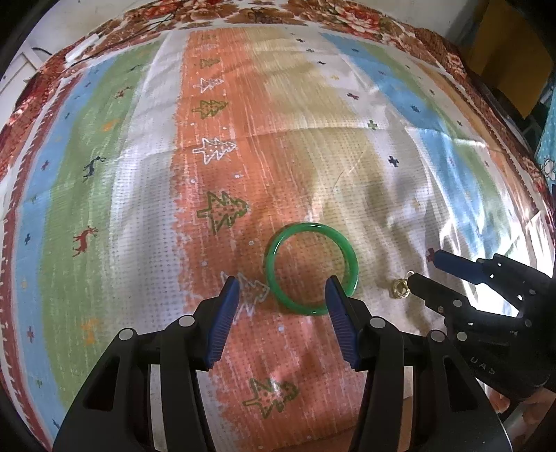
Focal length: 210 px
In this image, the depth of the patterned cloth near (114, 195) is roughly 15cm.
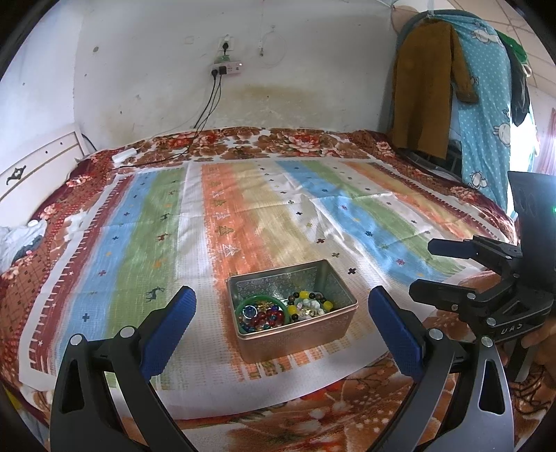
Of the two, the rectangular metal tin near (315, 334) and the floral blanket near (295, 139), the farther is the floral blanket.
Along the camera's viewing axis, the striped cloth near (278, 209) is 55cm out.
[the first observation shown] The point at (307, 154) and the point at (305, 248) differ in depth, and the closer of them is the point at (305, 248).
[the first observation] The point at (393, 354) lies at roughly 6cm from the camera.
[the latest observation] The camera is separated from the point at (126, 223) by 44cm.
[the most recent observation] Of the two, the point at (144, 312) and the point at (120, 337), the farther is the point at (144, 312).
